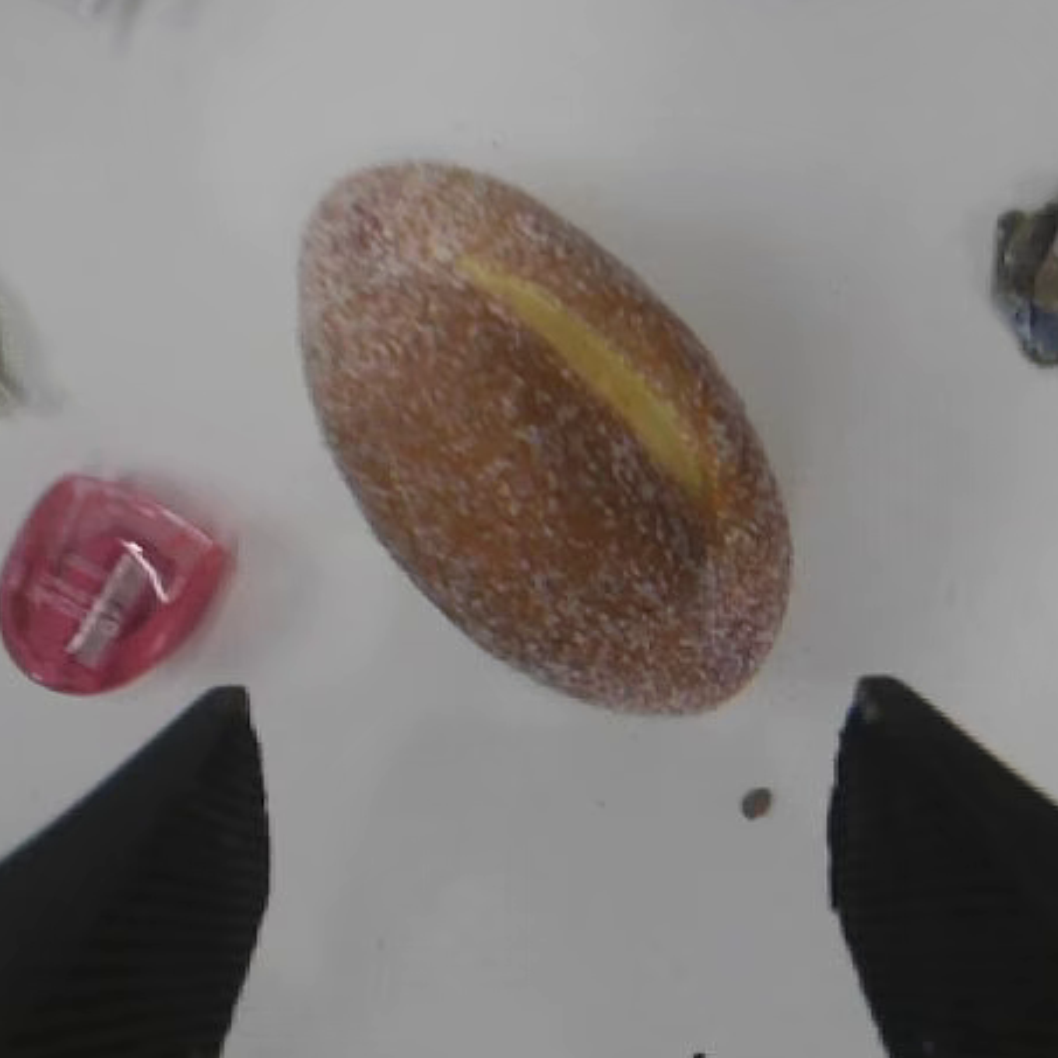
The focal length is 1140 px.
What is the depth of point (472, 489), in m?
0.172
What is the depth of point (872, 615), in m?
0.235
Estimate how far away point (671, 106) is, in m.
0.227
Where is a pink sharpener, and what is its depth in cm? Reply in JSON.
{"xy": [106, 585], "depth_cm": 22.4}
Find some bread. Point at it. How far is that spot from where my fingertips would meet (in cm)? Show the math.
Where the fingertips would meet: at (542, 714), depth ≈ 12.1 cm
Bread: at (538, 437), depth ≈ 17.2 cm
Forward = object depth - fingertip depth = 17.2 - 12.1 = 5.1 cm
Right of the fingertips ≈ -0.1 cm
Down from the fingertips ≈ -3.1 cm
Total distance = √(forward² + right² + down²) = √(5.1² + (-0.1)² + (-3.1)²) = 6.0 cm
